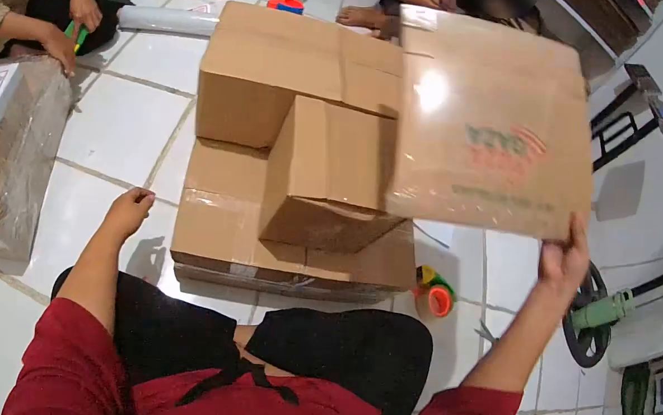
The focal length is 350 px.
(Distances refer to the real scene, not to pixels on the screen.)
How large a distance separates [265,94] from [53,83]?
20.23 inches

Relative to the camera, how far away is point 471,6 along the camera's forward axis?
1128 millimetres

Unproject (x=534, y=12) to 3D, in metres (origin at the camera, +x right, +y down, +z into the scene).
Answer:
(1.077, -0.967, 1.322)

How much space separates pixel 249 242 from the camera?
541 mm

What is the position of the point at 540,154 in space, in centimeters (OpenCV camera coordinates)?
(26.3, -6.4, 36.8)

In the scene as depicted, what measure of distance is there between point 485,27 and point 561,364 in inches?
41.65

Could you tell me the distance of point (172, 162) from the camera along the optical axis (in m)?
0.727

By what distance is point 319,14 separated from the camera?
119.0cm

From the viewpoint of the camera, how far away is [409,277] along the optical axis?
65.4 cm

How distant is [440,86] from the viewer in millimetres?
389

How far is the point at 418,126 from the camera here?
385mm

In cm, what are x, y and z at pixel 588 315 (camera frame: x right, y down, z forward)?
(98.0, 38.8, 97.3)

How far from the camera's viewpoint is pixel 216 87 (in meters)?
0.483

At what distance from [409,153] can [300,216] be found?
0.199 meters

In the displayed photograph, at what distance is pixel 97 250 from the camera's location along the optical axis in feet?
1.209
